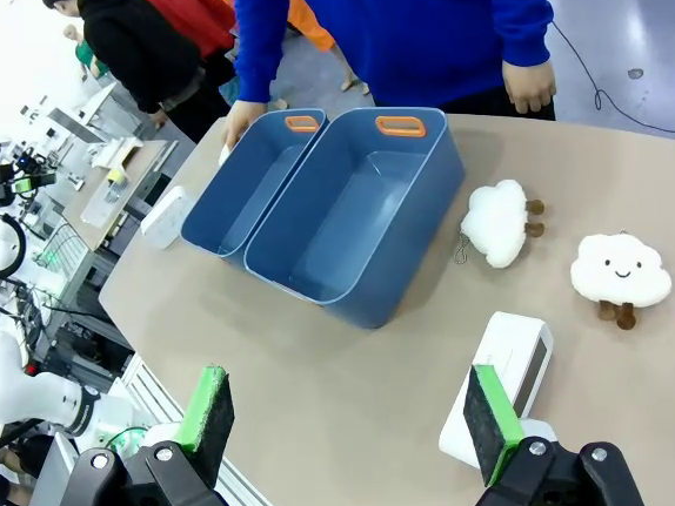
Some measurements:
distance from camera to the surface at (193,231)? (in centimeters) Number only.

71.1

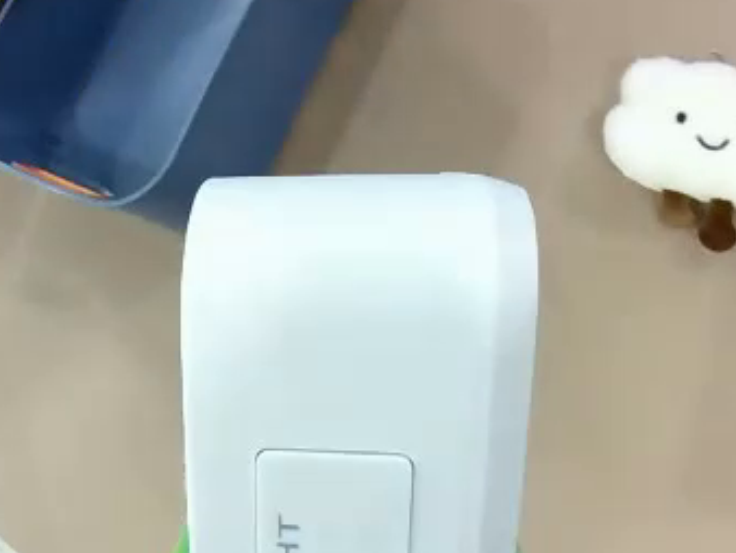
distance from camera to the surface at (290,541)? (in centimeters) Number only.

9.7

